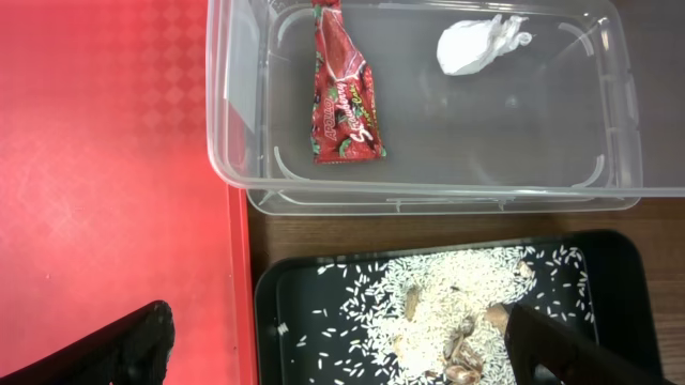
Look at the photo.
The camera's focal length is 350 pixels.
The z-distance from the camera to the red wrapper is 10.5 inches.
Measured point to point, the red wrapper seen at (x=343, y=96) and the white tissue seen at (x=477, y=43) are 4.3 inches apart.
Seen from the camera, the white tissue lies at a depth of 10.3 inches.
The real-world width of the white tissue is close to 1.3 inches.
